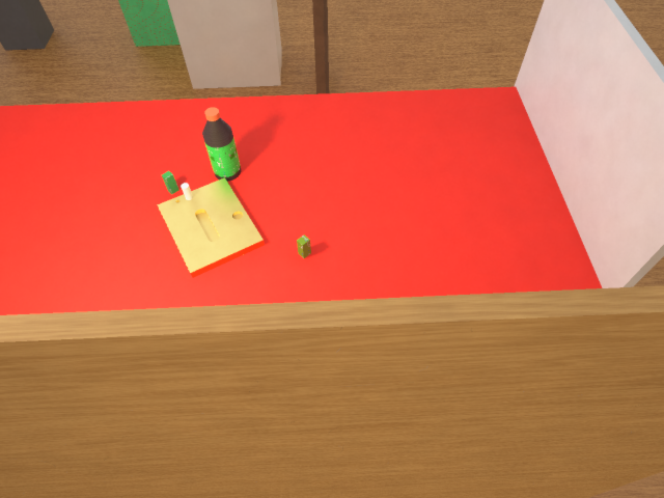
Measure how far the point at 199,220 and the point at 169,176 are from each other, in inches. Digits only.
4.9
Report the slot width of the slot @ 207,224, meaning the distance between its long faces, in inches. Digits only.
1.0
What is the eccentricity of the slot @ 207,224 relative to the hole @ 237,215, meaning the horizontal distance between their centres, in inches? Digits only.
2.7
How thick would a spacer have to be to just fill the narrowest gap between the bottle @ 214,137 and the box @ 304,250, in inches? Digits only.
10.7
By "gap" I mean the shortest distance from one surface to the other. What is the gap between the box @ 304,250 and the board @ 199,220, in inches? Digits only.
3.1
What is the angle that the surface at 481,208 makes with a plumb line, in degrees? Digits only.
90
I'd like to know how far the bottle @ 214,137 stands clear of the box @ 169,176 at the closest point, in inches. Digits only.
3.6
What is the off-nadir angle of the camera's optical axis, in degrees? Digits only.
35
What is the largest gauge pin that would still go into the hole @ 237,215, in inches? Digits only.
0.9
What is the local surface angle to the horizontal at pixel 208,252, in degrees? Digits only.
0
